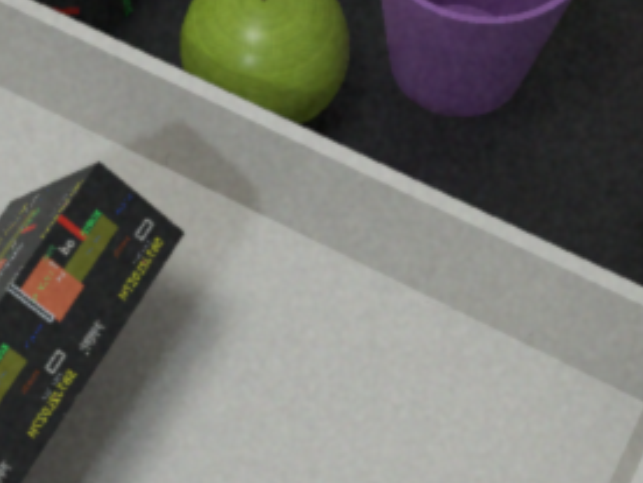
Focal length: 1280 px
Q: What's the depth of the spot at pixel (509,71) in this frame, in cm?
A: 53.4
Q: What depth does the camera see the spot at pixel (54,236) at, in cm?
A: 42.7
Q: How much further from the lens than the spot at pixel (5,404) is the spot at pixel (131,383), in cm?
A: 9.6
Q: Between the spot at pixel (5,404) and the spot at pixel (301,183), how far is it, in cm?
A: 15.0
